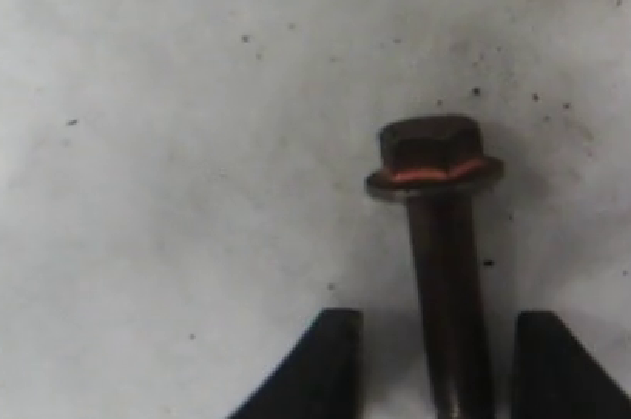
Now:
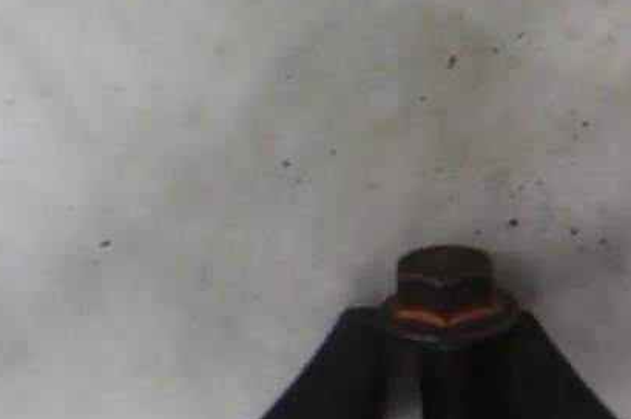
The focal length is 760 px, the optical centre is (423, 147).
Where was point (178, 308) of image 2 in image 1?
[149, 189]
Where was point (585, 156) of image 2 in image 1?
[545, 19]
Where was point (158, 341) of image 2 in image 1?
[132, 221]
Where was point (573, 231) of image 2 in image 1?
[535, 97]
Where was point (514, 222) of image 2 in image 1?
[476, 91]
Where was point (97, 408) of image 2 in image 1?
[78, 290]
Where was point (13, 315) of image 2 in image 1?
out of view
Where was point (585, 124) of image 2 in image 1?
out of view
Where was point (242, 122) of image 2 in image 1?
out of view
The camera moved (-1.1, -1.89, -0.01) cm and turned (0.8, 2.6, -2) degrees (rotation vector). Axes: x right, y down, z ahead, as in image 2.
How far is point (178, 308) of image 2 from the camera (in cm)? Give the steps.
Same point in image 1: (149, 189)
Lens distortion: small
Without the rotation = (149, 189) rotated by (-0.8, -2.6, 2) degrees = (108, 190)
Parallax in y = 190 - 308 = -118 px
Pixels from centre = 190 - 147 = 43 px
Depth = (focal length · move down - pixels from centre · move ahead) / parallax = (760 · (-1.89) - 43 · (-0.01)) / (-118) = (-1436.4 - (-0.43)) / (-118) = -1435.97 / (-118) = 12.2 cm
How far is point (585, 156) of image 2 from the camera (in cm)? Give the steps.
Same point in image 1: (545, 19)
Lens distortion: small
Without the rotation = (545, 19) rotated by (-0.8, -2.6, 2) degrees = (514, 34)
Parallax in y = 34 - 156 = -122 px
Pixels from centre = 34 - 147 = -113 px
Depth = (focal length · move down - pixels from centre · move ahead) / parallax = (760 · (-1.89) - (-113) · (-0.01)) / (-122) = (-1436.4 - 1.13) / (-122) = -1437.53 / (-122) = 11.8 cm
